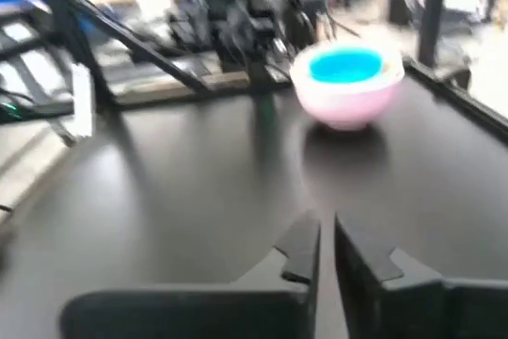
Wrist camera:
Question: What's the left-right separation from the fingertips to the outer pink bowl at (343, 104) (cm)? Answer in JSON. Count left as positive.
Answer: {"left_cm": -6.5}

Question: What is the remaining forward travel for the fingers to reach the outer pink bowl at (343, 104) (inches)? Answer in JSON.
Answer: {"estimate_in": 14.2}

